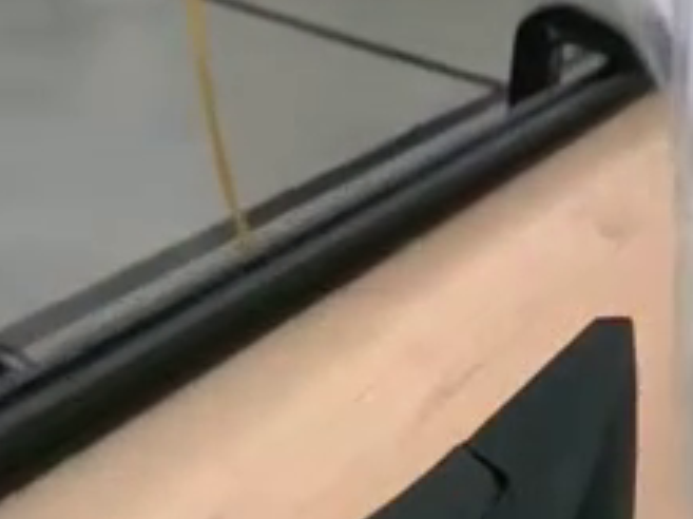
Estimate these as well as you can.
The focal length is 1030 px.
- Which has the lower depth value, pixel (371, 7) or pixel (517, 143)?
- Pixel (517, 143).
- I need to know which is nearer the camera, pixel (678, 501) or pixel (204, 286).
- Pixel (678, 501).
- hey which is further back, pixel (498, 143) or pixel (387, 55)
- Pixel (387, 55).
